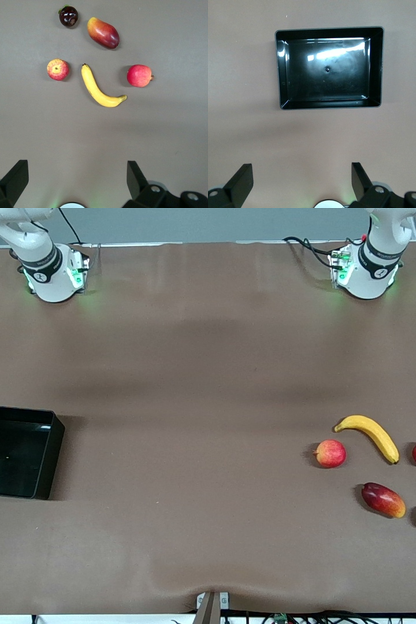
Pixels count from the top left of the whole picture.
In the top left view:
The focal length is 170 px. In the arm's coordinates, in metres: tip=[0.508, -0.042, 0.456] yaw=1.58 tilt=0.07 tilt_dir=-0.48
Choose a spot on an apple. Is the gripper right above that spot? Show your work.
Apple: pixel (58, 70)
Going straight down, the gripper lands at: (89, 103)
Gap right in the picture ≈ -0.095 m
Gap up in the picture ≈ 0.119 m
Picture right, in the arm's axes = (cos(yaw), sin(yaw)) = (cos(1.58), sin(1.58)) = (-0.009, 1.000)
Picture up, in the arm's axes = (-sin(yaw), cos(yaw)) = (-1.000, -0.009)
Move = gap right × picture right + gap up × picture up = -0.095 × (-0.009, 1.000) + 0.119 × (-1.000, -0.009) = (-0.118, -0.096) m
Target = tip + move = (0.508, -0.042) + (-0.118, -0.096) = (0.390, -0.138) m
Distance to move = √((-0.118)² + (-0.096)²) = 0.152 m
Lined up (within 0.02 m)? 0.152 ≥ 0.02, so no
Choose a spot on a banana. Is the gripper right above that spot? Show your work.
Banana: pixel (97, 93)
Going straight down, the gripper lands at: (89, 103)
Gap right in the picture ≈ 0.028 m
Gap up in the picture ≈ 0.042 m
Picture right, in the arm's axes = (cos(yaw), sin(yaw)) = (cos(1.58), sin(1.58)) = (-0.009, 1.000)
Picture up, in the arm's axes = (-sin(yaw), cos(yaw)) = (-1.000, -0.009)
Move = gap right × picture right + gap up × picture up = 0.028 × (-0.009, 1.000) + 0.042 × (-1.000, -0.009) = (-0.042, 0.028) m
Target = tip + move = (0.508, -0.042) + (-0.042, 0.028) = (0.466, -0.014) m
Distance to move = √((-0.042)² + 0.028²) = 0.050 m
Lined up (within 0.02 m)? 0.050 ≥ 0.02, so no
